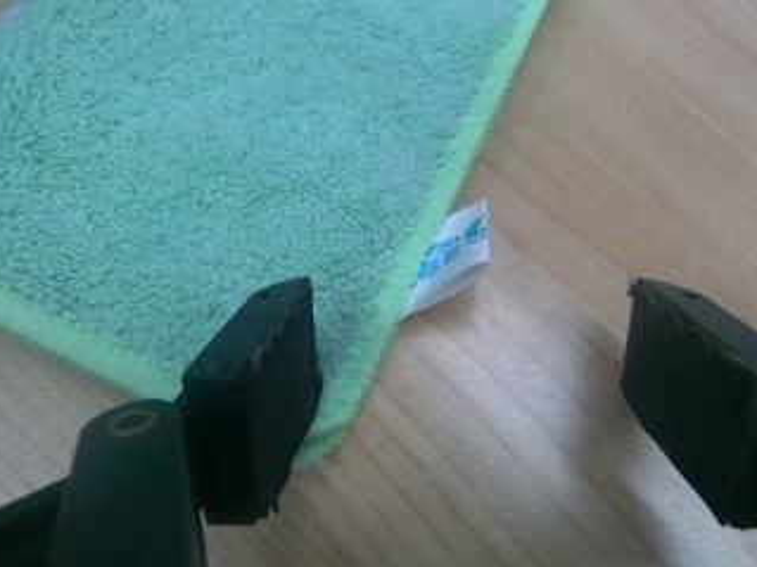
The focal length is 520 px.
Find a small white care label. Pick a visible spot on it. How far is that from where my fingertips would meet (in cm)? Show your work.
Where the fingertips would meet: pixel (467, 314), depth ≈ 11.2 cm
Small white care label: pixel (456, 259), depth ≈ 11.6 cm
Ahead = object depth - fingertip depth = 11.6 - 11.2 = 0.4 cm
Right of the fingertips ≈ -0.2 cm
Down from the fingertips ≈ -1.2 cm
Straight-line distance = √(ahead² + right² + down²) = √(0.4² + (-0.2)² + (-1.2)²) = 1.3 cm
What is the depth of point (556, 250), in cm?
12.1
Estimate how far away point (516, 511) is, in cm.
10.0
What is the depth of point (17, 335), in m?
0.112
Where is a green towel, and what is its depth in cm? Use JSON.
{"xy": [191, 150], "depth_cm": 12.9}
